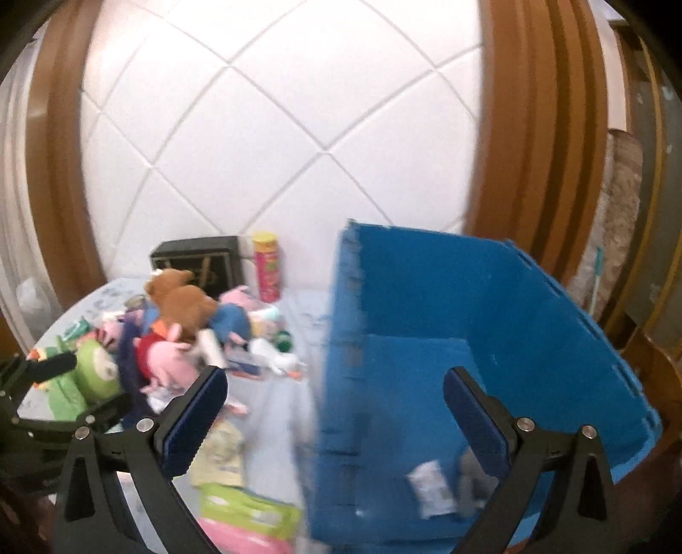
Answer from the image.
Is the point at (508,274) nearer than 33 centimeters to the camera or not?
[1] Yes [2] No
2
Say the depth of the point at (254,437).
[1] 77.5 centimeters [2] 42.3 centimeters
2
Is the point at (402,144) more distant from the camera than 39 centimeters?
[1] No [2] Yes
2
distance camera the point at (491,280)
[1] 213.0 centimeters [2] 30.7 centimeters [3] 111.8 centimeters [4] 58.6 centimeters
4
Would you say the point at (527,230) or the point at (472,412) is farther from the camera?
[1] the point at (472,412) [2] the point at (527,230)
2
please estimate depth for the point at (395,311)
[1] 142.0 centimeters [2] 311.2 centimeters [3] 64.8 centimeters
3
distance the point at (254,437) and the point at (395,311)
[1] 12.4 centimeters [2] 43.9 centimeters [3] 23.4 centimeters
2
